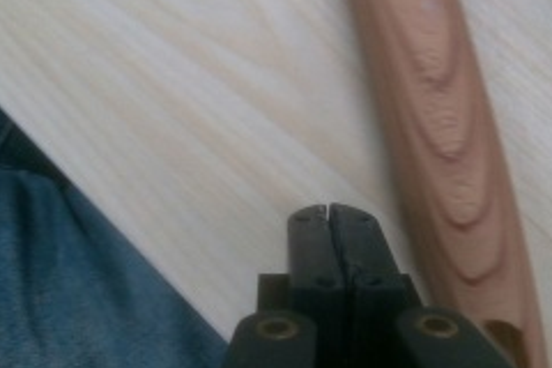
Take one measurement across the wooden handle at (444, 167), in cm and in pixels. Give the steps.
Physical span ≈ 2.6 cm
Edges: (393, 181), (502, 153)
Apparent span = √((502 - 393)² + (181 - 153)²) = 113 px
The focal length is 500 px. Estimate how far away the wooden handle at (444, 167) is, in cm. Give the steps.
Depth = focal length · physical span / apparent span = 500 · 2.6 / 113 = 11.5 cm
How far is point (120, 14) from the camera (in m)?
0.14
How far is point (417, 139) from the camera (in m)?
0.12
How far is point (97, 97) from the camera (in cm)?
14.0
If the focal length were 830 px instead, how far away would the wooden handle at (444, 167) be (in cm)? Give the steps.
Depth = focal length · physical span / apparent span = 830 · 2.6 / 113 = 19.1 cm
